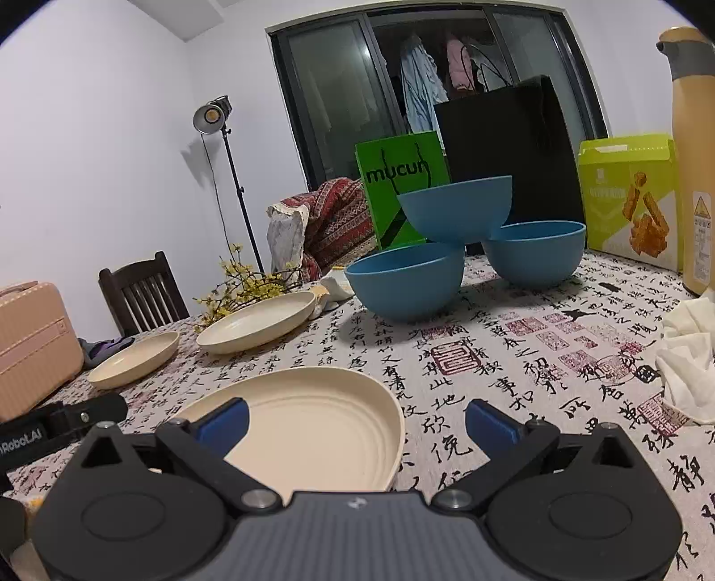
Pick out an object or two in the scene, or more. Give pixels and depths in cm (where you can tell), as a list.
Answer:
- crumpled white tissue (688,358)
- snack box (630,197): 34.8 cm
- tan bottle (693,157)

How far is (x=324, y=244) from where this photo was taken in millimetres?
1204

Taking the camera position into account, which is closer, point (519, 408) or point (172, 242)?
point (519, 408)

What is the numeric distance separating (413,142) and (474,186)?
353 millimetres

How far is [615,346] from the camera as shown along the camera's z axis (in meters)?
0.217

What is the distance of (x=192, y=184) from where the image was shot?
165.2cm

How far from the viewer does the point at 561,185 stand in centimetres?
48.2

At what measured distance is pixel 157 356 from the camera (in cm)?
45.2

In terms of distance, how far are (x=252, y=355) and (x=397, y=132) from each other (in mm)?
1994

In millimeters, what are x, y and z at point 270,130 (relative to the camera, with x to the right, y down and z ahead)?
(-559, -1217, 1802)

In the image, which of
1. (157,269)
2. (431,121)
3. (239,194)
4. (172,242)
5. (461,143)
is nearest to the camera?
(461,143)

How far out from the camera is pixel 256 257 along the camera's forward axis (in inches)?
74.79

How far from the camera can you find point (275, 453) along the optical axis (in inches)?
8.59

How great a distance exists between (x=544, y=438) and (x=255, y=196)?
209.3 cm

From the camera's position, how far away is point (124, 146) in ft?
3.419

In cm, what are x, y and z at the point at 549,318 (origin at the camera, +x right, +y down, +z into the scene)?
(19.6, -0.4, 30.1)

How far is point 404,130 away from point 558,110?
1.711 m

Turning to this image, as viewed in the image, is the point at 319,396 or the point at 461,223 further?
the point at 461,223
